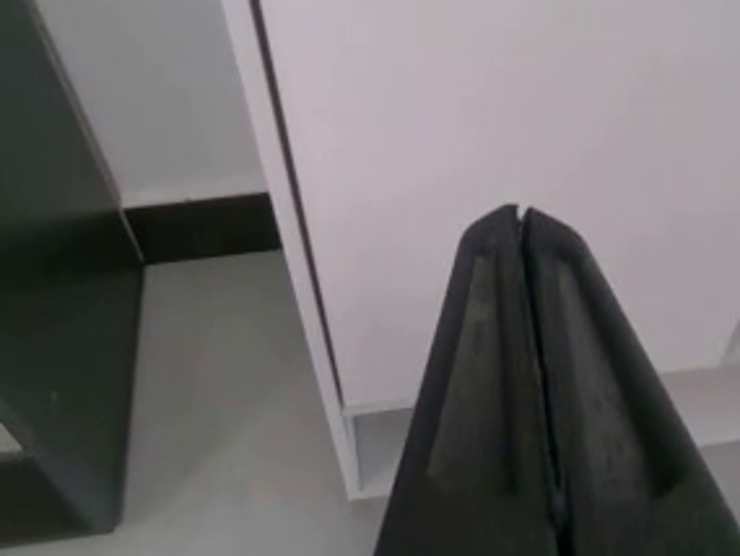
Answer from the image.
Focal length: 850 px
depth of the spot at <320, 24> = 11 inches
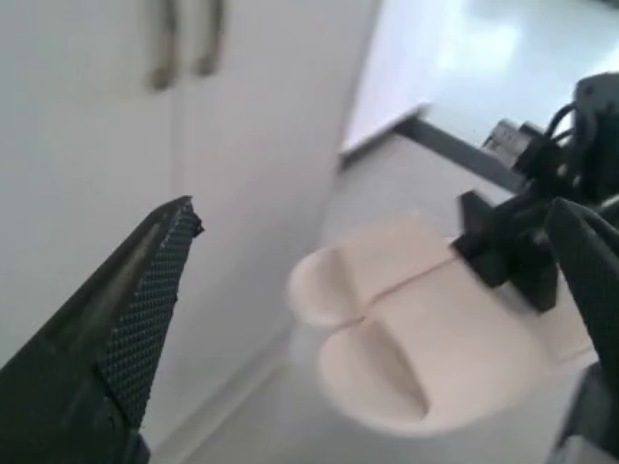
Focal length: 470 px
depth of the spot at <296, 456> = 28 inches
